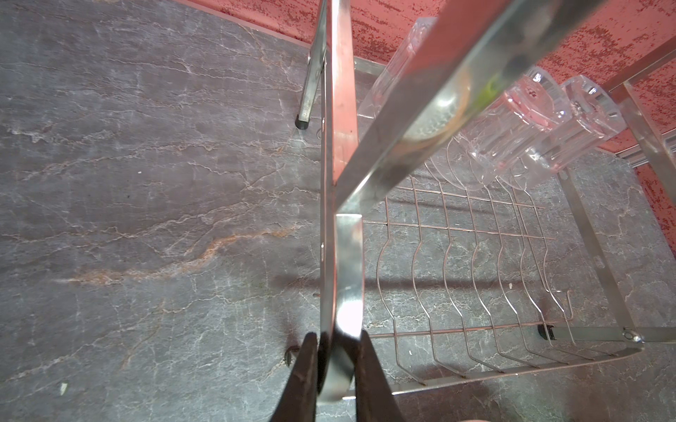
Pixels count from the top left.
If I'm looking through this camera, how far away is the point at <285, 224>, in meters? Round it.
about 0.24 meters
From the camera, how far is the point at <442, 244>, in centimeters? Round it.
about 29 centimeters
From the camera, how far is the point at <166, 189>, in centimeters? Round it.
about 21 centimeters
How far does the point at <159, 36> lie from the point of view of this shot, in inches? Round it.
about 10 inches
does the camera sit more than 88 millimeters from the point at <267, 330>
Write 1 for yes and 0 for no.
1
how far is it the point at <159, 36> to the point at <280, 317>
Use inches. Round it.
about 12 inches
